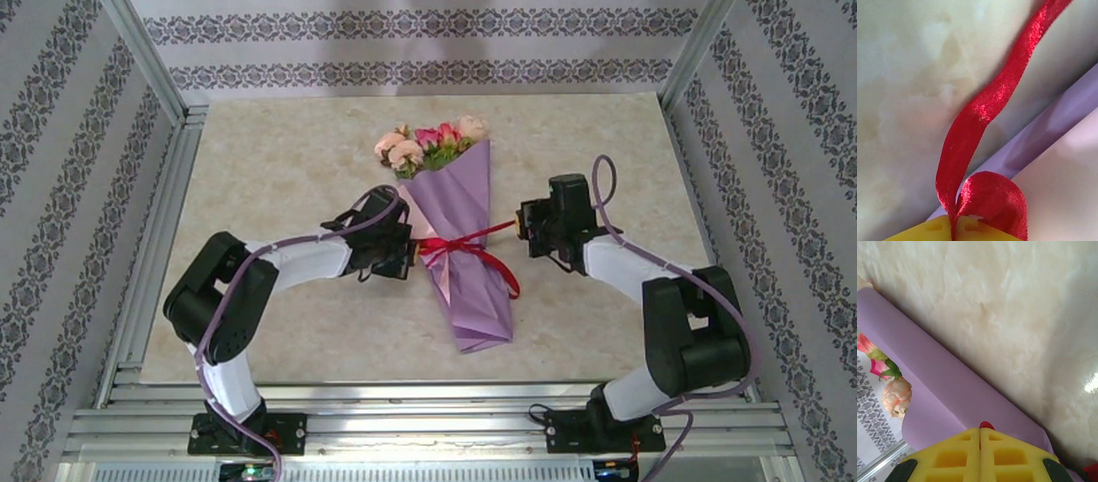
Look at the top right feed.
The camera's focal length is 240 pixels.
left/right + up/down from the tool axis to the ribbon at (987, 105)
0.5 inches right / 1.6 inches up.
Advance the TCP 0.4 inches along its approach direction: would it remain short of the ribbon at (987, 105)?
Yes.
